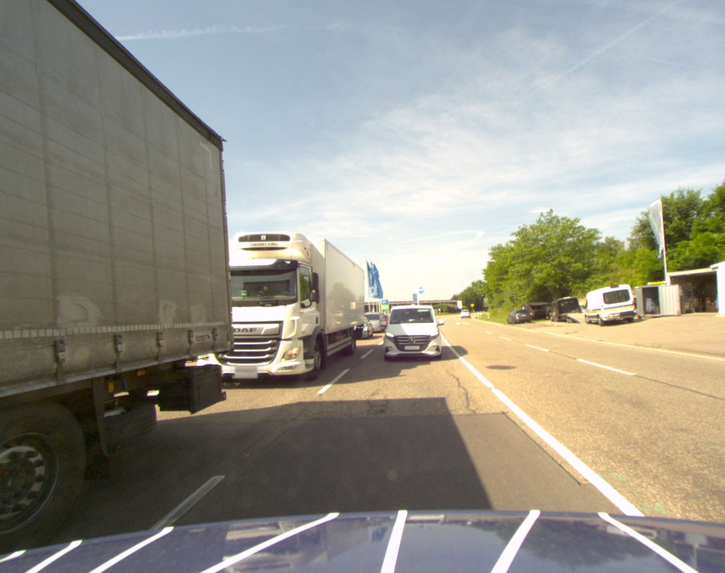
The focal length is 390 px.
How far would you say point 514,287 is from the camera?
48.6m

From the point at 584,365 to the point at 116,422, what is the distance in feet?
39.3

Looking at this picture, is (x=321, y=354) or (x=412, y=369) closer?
(x=321, y=354)

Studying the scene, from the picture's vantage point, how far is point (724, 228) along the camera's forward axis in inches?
1120

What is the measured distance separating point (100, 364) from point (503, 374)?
9.40 metres

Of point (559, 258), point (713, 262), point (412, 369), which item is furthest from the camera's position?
point (559, 258)

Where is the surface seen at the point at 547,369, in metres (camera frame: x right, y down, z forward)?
(5.47, 2.45, 10.87)

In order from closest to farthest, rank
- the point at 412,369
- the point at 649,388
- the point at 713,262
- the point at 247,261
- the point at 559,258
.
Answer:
1. the point at 649,388
2. the point at 247,261
3. the point at 412,369
4. the point at 713,262
5. the point at 559,258

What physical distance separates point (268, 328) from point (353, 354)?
22.7 feet

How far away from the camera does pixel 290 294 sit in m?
9.73

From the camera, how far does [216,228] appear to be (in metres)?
5.54

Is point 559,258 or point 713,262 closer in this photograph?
point 713,262

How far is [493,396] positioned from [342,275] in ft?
22.5

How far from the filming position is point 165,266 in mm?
4334

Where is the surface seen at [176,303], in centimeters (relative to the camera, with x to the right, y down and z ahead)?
(-198, 20, 445)

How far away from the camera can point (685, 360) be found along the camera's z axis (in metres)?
11.4

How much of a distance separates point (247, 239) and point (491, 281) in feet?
192

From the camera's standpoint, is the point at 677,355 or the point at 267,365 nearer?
the point at 267,365

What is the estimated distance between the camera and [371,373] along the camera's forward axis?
10963 mm

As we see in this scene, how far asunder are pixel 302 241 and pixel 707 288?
93.0ft

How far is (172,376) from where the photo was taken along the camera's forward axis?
13.9 feet

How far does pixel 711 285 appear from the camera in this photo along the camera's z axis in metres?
24.1

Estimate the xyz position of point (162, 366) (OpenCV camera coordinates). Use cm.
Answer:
(-198, 81, 411)
